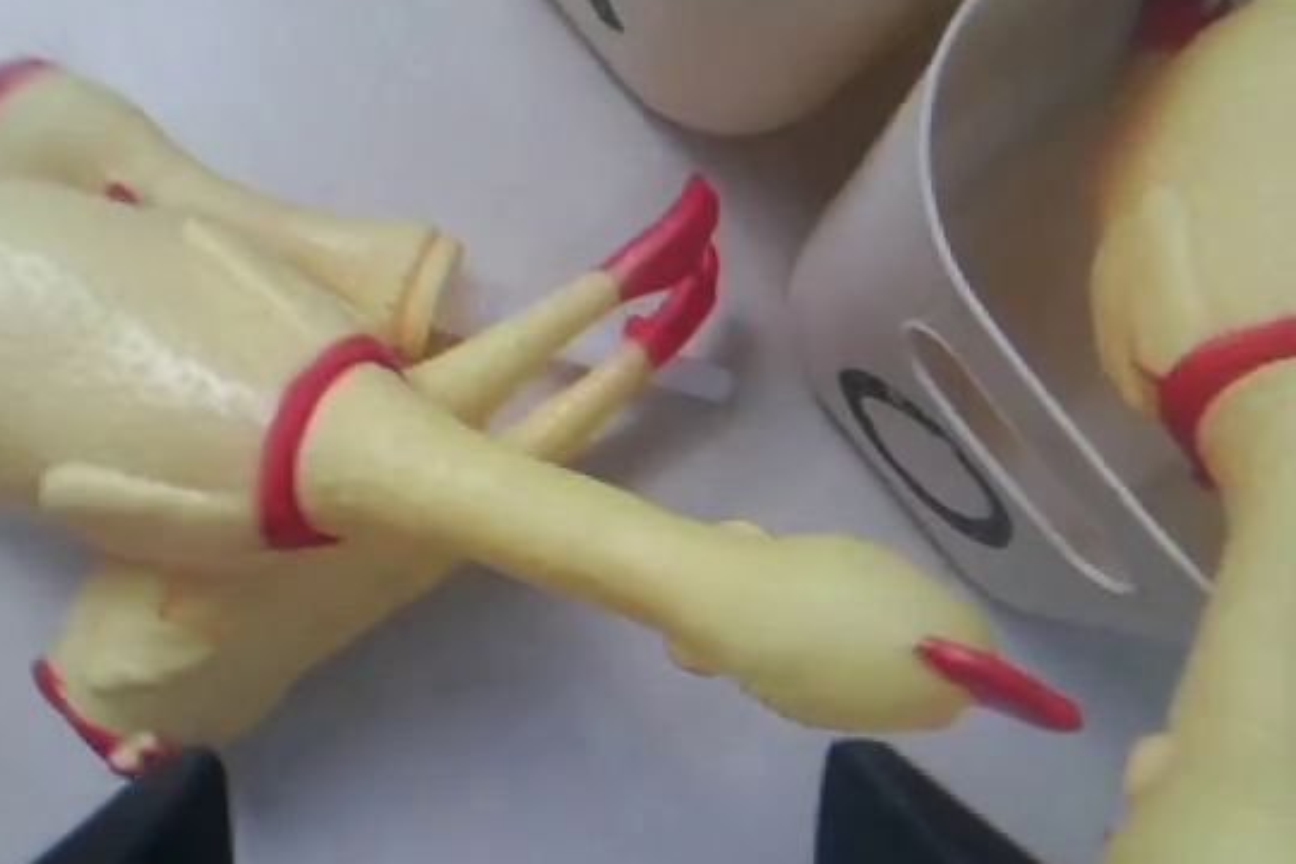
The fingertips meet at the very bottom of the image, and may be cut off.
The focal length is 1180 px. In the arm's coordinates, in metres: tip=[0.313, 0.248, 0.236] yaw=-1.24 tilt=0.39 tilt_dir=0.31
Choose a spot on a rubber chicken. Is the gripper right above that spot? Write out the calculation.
Rubber chicken: at (1196, 169)
Going straight down, the gripper lands at: (499, 645)
Gap right in the image ≈ 0.152 m
Gap up in the image ≈ 0.117 m
Image right, in the arm's axes = (cos(yaw), sin(yaw)) = (cos(-1.24), sin(-1.24)) = (0.325, -0.946)
Image up, in the arm's axes = (-sin(yaw), cos(yaw)) = (0.946, 0.325)
Move = gap right · image right + gap up · image up = 0.152 · (0.325, -0.946) + 0.117 · (0.946, 0.325) = (0.160, -0.106) m
New position = tip + move = (0.313, 0.248) + (0.160, -0.106) = (0.473, 0.142) m
Distance to move = √(0.160² + (-0.106)²) = 0.192 m
Lined up (within 0.02 m)? 0.192 ≥ 0.02, so no
